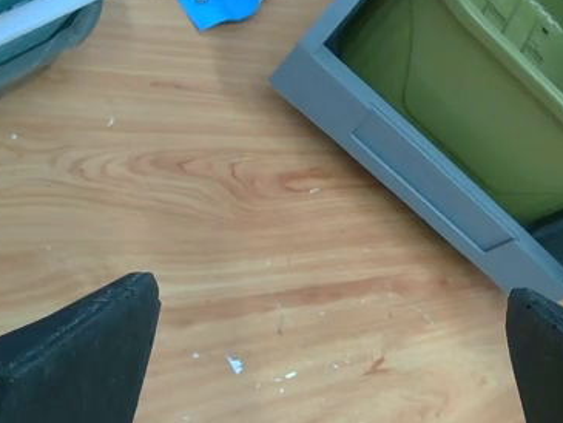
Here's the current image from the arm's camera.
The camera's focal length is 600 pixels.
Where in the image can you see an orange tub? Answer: orange tub not visible
For my depth test, please say which of the tub located at (554, 14) and pixel (104, 257) is the farther object. Answer: the tub located at (554, 14)
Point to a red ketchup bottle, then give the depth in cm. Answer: not in this picture
What depth does the camera see pixel (409, 36) at? Answer: ~43 cm
